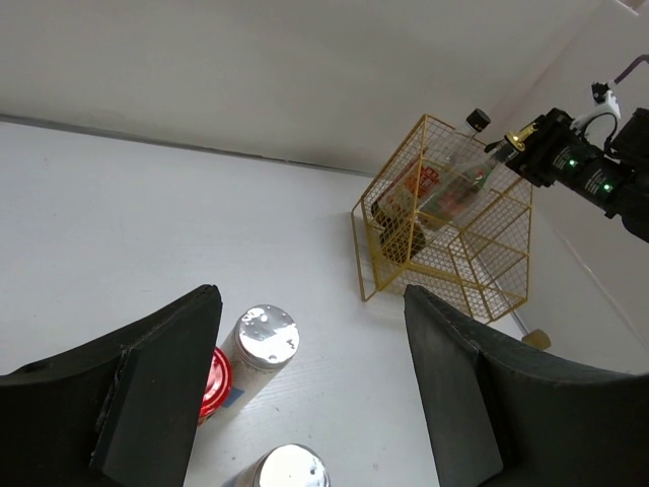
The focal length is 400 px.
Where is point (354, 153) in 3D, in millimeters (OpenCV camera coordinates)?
(59, -208, 864)

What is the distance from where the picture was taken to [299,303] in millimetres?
575

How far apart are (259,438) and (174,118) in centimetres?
49.7

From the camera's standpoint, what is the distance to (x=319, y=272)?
0.635 m

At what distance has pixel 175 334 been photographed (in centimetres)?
10.3

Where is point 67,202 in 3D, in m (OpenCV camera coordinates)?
(-0.327, -0.059, 0.494)

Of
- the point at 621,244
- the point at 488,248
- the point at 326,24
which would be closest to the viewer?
the point at 326,24

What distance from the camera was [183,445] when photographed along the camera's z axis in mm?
109

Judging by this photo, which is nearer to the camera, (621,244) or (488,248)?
(621,244)

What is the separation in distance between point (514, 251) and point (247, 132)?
63.4cm

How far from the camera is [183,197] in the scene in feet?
1.945

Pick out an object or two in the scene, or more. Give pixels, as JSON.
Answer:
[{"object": "basket", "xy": [446, 233]}]

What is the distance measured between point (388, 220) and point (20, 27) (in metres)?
0.562

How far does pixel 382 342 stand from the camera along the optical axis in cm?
60.8

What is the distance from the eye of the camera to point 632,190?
461 millimetres

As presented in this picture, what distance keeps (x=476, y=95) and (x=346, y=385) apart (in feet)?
2.243

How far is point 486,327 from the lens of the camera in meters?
0.101

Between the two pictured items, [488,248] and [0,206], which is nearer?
[0,206]
